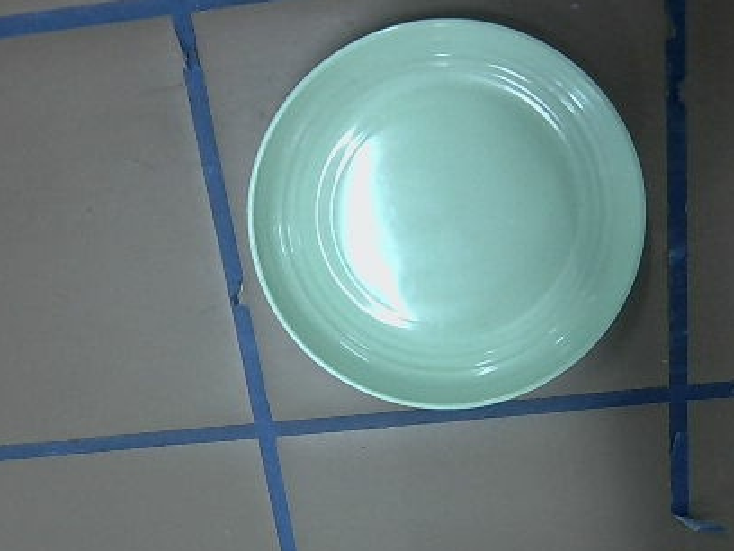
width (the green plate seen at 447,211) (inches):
8.1
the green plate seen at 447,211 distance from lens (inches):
17.3
